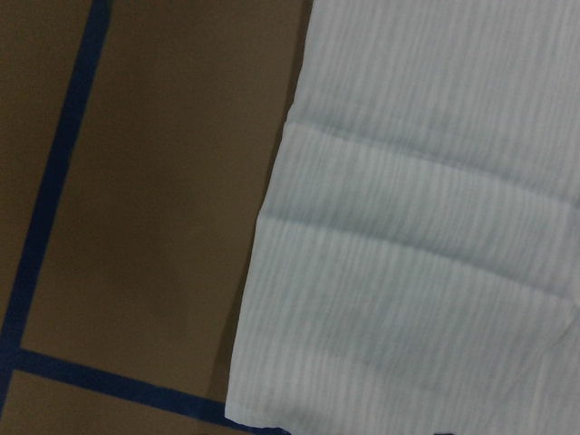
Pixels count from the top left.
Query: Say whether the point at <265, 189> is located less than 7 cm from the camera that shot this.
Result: no
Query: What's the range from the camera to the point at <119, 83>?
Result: 17 cm
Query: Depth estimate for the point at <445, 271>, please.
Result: 17 cm
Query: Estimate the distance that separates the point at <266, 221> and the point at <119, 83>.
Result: 8 cm
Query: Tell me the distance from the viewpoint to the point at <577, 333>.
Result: 17 cm
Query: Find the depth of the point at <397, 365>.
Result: 17 cm
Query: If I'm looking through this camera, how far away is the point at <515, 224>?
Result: 17 cm
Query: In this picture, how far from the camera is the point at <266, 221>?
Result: 17 cm
